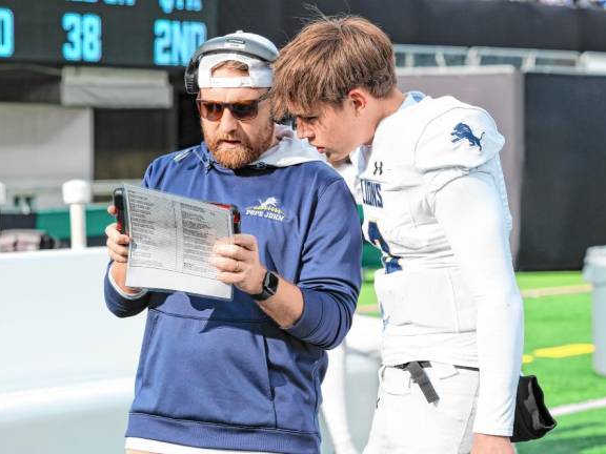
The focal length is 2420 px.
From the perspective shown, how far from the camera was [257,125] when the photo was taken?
5.42m

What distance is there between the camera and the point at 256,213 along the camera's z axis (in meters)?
5.20

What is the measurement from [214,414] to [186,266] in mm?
405

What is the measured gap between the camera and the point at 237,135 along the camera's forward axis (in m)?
5.37

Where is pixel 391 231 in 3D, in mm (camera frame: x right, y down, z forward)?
(184, 10, 4989)

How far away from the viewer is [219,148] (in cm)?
539

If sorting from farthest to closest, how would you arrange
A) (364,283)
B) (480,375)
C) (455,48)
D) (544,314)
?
1. (455,48)
2. (364,283)
3. (544,314)
4. (480,375)

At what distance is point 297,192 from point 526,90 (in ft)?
81.1

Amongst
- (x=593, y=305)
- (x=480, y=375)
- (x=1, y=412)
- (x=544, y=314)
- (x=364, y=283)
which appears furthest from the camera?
(x=364, y=283)

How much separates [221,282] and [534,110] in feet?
83.7

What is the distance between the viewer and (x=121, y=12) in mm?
19648

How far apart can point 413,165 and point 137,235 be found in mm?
571

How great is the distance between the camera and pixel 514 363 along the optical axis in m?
4.60

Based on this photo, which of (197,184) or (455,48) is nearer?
(197,184)

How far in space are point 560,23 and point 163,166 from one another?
3190 centimetres

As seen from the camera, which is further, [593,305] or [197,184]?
[593,305]

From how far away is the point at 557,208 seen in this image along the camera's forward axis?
30.9m

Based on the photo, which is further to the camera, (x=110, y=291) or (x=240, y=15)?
(x=240, y=15)

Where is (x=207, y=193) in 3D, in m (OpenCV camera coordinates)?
(-0.21, -0.07, 5.32)

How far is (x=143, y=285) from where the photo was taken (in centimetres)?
486

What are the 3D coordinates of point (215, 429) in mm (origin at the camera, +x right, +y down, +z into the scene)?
(-186, 429, 5112)

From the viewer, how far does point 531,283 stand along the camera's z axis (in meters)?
28.6

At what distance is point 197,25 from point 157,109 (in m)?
12.5
